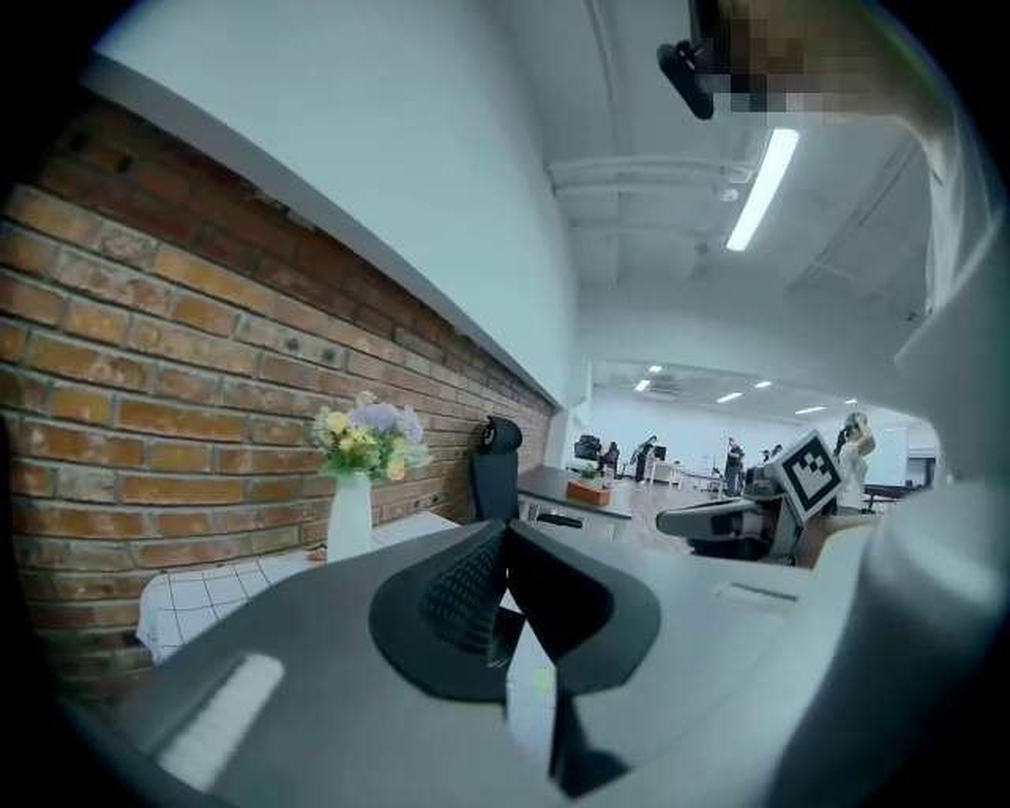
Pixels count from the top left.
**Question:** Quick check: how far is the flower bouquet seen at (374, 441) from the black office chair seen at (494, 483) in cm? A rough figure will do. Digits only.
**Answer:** 75

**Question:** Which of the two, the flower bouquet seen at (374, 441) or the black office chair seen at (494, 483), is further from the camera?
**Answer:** black office chair

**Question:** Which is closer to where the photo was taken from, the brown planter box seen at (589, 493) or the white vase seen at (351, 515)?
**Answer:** white vase

